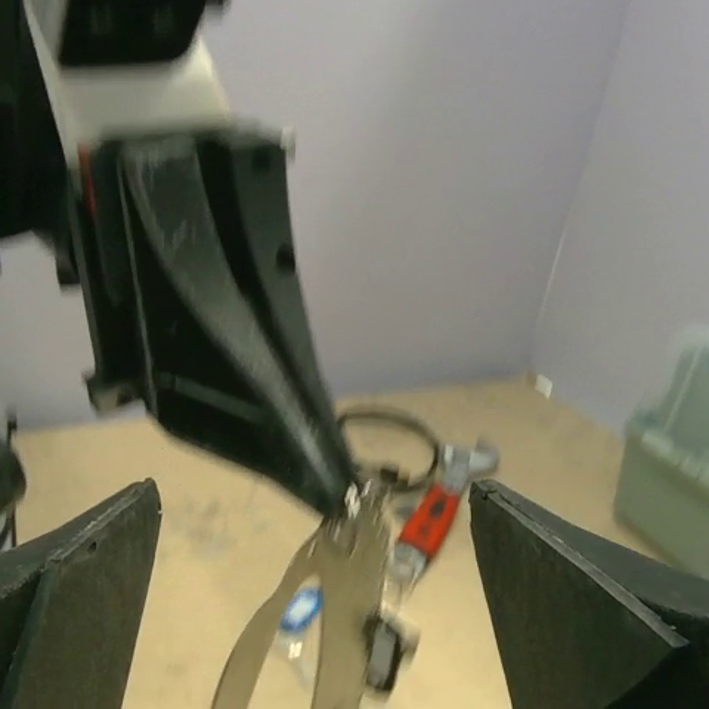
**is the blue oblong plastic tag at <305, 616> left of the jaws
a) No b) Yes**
b)

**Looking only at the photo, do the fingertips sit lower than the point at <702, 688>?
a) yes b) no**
b)

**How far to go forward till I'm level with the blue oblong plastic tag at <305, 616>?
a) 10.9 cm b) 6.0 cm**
a)

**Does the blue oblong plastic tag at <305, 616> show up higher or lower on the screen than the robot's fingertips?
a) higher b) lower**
b)

